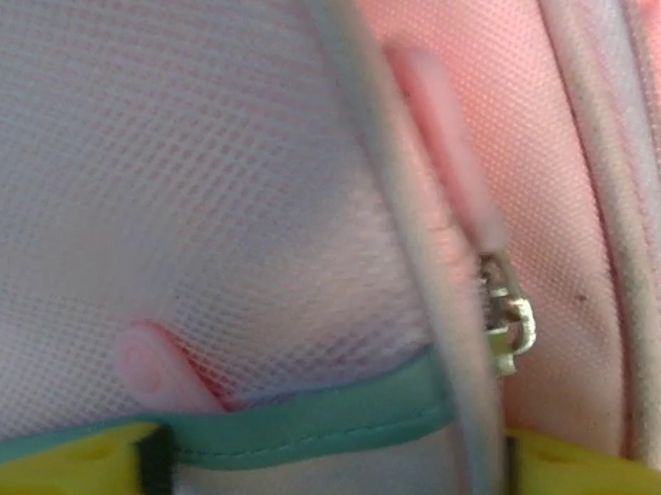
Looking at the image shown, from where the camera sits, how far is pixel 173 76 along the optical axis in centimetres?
7.3

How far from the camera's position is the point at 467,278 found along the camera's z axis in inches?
2.79

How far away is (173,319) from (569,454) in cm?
6.0

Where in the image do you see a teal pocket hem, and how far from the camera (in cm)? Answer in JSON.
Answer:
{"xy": [314, 428], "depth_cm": 7.8}

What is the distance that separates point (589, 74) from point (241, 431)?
0.232ft

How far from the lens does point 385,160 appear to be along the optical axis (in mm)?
68

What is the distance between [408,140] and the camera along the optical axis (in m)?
0.068

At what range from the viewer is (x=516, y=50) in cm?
7.6

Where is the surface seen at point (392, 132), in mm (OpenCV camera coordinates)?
(7, -14, 67)

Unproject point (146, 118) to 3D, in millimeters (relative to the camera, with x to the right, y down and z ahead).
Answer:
(-25, -18, 76)

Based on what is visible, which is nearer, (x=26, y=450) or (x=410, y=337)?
(x=410, y=337)

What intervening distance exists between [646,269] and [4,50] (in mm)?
97

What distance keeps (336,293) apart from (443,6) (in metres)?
0.042

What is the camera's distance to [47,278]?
0.087 meters

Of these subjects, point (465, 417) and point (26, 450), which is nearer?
point (465, 417)

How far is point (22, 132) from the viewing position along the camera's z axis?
8.2cm

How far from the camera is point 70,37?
76mm
